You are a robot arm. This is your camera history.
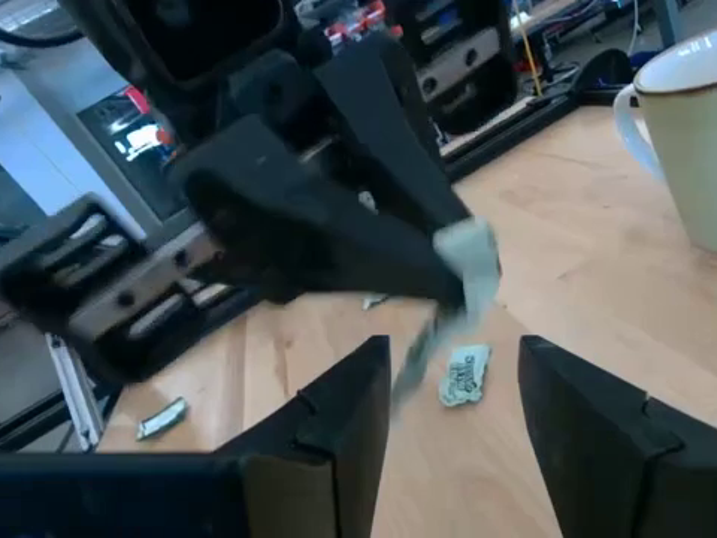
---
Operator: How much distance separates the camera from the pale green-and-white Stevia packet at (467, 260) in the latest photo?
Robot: About 3.9 inches.
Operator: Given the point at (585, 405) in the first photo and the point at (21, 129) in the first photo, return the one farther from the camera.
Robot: The point at (21, 129) in the first photo is deeper.
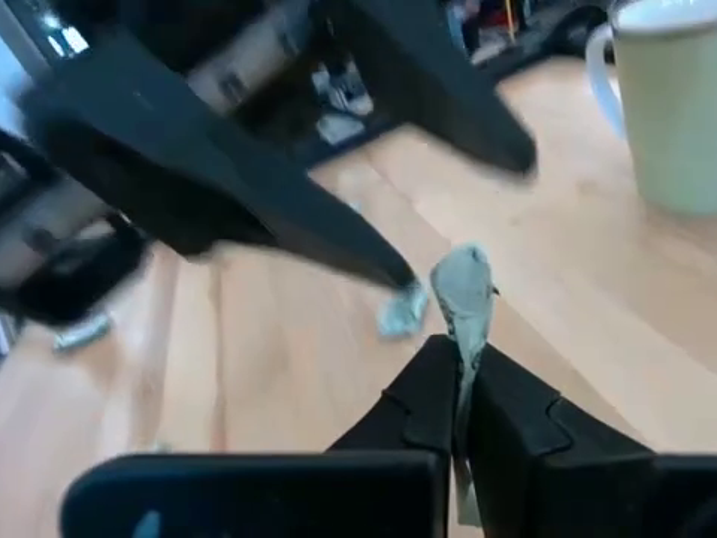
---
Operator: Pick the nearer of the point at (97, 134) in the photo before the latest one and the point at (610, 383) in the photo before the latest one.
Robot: Should be the point at (610, 383) in the photo before the latest one.
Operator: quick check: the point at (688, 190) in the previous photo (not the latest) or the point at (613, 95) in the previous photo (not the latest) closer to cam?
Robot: Pretty sure it's the point at (688, 190) in the previous photo (not the latest).
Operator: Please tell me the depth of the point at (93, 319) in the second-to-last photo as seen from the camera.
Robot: 5.8 inches, roughly.
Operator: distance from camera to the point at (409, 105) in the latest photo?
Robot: The camera is 4.2 inches from the point at (409, 105) in the latest photo.
